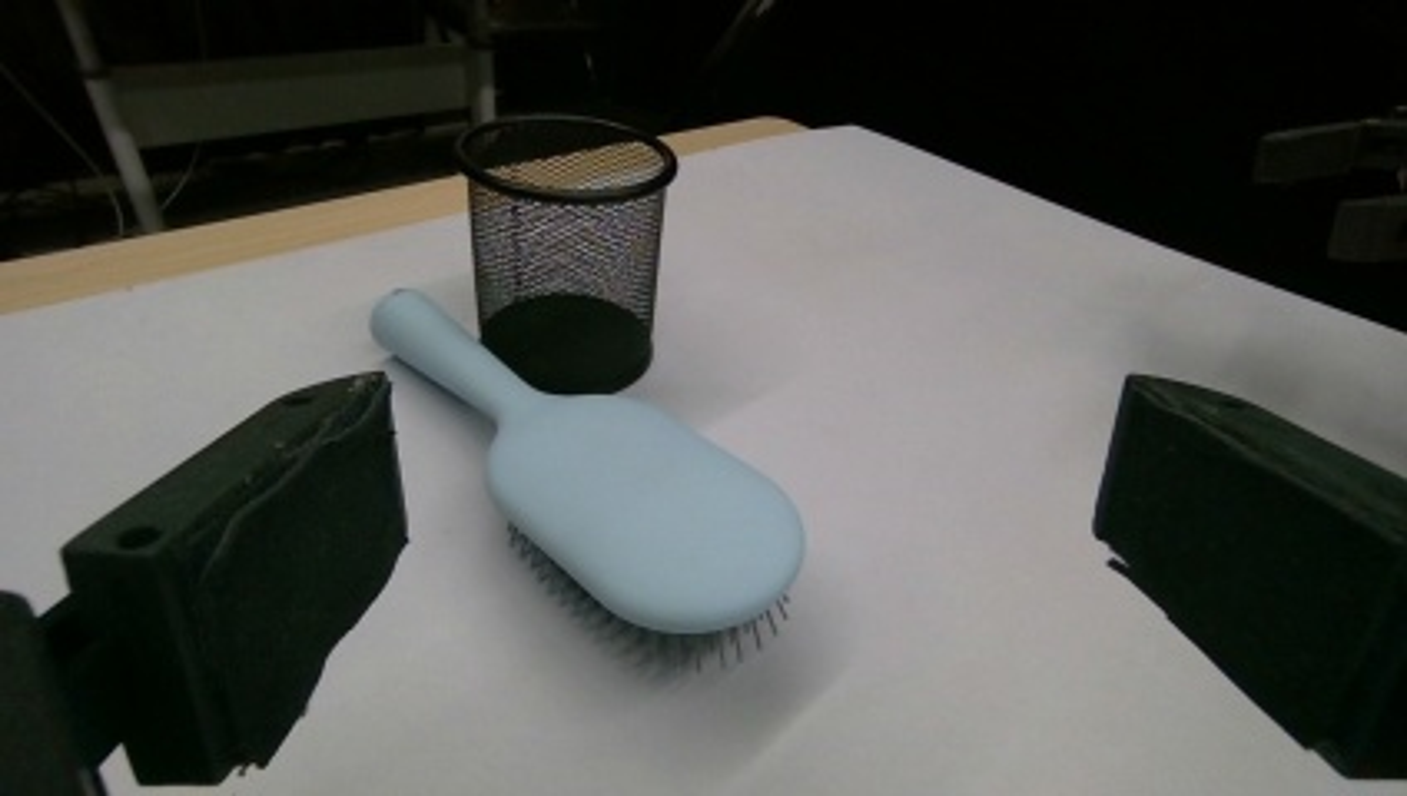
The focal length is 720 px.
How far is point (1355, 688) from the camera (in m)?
0.06
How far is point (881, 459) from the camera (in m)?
0.32
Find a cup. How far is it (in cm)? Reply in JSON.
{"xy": [579, 290], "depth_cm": 29.3}
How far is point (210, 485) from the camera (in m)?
0.06
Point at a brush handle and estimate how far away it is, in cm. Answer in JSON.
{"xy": [416, 333], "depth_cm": 30.5}
